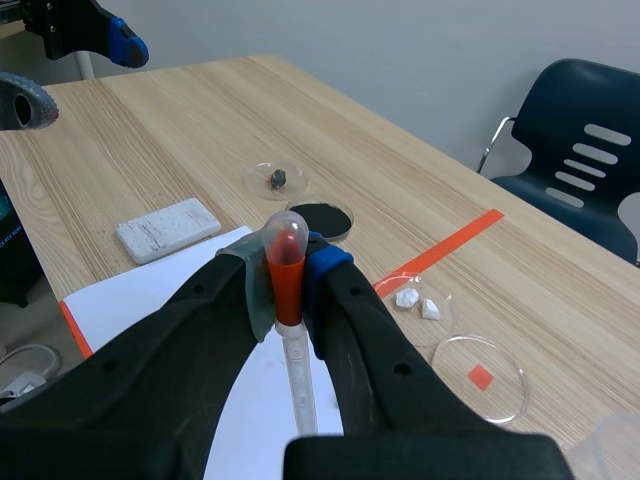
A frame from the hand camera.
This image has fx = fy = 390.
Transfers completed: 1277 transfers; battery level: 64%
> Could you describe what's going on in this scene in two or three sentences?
A black gripper holds a clear plastic dropper with a red band over a light wooden table. On the table are white paper, a whitish block, strips of red tape and several round clear dishes, some holding dark or white material. A dark chair stands at the right, and parts of another robotic device show at the upper left.
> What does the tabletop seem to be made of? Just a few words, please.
Light wood or wood laminate
> ok so the dropper seen at [284, 238] and the spot at [184, 123], which one is further away from the camera in this shot
spot at [184, 123]
> Estimate the distance from the camera to the spot at [258, 45]. (in inches) No need to be exact. Number only.
51
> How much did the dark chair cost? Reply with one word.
Unknown
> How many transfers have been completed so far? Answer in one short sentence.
1277 transfers have been completed.
